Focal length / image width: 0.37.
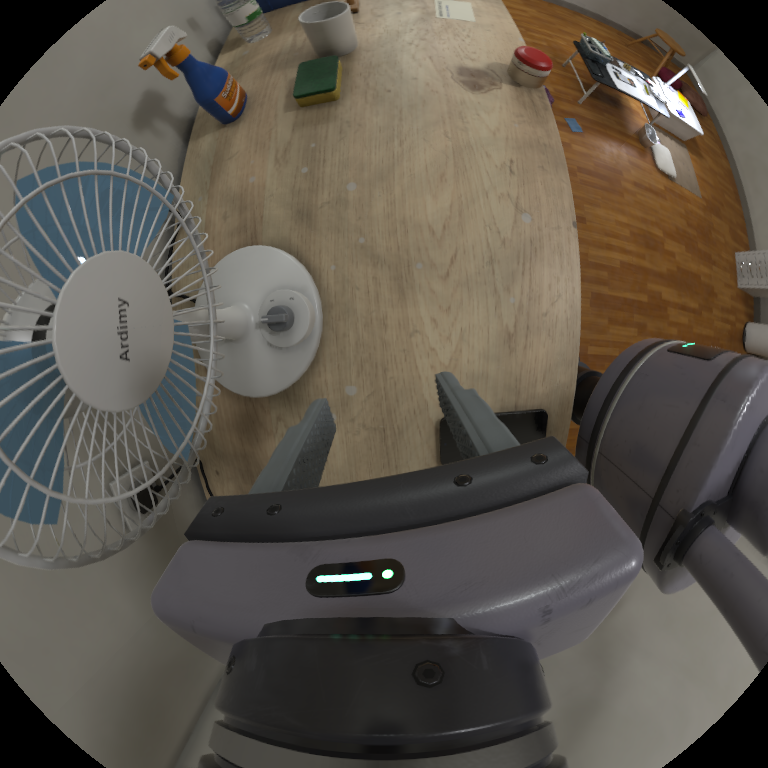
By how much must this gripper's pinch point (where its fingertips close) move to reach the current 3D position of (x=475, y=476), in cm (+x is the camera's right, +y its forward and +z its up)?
(2.3, -12.0, -1.1)

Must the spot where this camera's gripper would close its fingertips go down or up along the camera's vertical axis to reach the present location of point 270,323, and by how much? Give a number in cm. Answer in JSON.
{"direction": "up", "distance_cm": 8.1}

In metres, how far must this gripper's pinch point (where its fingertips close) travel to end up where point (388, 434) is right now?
0.199

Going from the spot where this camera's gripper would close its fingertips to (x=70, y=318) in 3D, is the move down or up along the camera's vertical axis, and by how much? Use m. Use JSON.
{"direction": "up", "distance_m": 0.039}

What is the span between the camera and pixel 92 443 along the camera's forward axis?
0.079m

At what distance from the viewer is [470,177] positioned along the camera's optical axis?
0.947ft

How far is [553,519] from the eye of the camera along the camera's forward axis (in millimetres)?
44

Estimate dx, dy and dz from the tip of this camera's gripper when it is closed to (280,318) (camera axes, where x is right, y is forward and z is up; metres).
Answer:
(-0.112, 0.106, 0.083)

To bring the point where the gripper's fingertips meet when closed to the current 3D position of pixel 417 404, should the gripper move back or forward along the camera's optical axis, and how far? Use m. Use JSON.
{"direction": "forward", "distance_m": 0.178}

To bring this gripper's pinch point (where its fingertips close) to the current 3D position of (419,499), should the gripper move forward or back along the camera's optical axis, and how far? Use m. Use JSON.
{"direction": "back", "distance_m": 0.123}

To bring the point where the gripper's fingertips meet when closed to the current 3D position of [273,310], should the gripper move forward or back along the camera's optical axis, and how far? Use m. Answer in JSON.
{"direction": "forward", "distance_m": 0.116}

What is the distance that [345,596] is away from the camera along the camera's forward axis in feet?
0.132

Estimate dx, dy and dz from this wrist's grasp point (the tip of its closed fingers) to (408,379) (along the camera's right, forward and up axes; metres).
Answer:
(0.031, 0.172, 0.018)

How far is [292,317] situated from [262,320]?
3.5 centimetres

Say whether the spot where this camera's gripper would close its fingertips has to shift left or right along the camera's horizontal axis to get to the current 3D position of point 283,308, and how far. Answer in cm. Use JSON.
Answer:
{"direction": "left", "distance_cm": 11.3}

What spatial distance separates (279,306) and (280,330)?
0.027 meters

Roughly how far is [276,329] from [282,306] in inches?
1.07

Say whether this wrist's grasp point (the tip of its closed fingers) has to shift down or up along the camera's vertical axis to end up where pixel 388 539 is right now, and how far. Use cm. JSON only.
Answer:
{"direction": "down", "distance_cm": 2.0}

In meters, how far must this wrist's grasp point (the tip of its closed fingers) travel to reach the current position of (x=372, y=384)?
0.179

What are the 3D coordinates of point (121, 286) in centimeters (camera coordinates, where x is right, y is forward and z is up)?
(-12.6, 9.0, 4.7)
